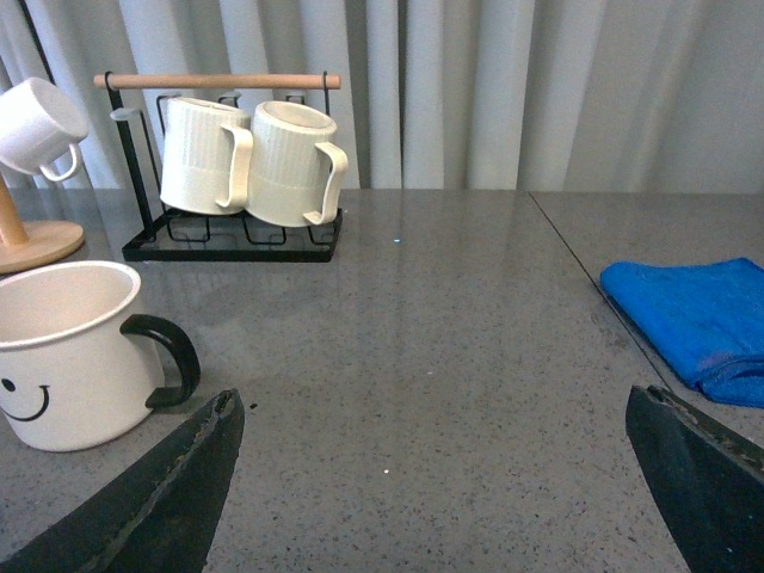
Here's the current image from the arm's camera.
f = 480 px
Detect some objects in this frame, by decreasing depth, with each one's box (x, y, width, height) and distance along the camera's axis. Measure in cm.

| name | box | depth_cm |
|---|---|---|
| black dish rack | [94, 72, 249, 191] | 56.4 |
| wooden mug stand | [0, 174, 84, 101] | 51.7 |
| white mug | [0, 78, 88, 103] | 44.9 |
| white mug | [160, 98, 92, 117] | 43.5 |
| white mug | [246, 101, 101, 126] | 43.5 |
| blue cloth | [600, 258, 164, 149] | 38.1 |
| white mug | [0, 261, 201, 190] | 25.8 |

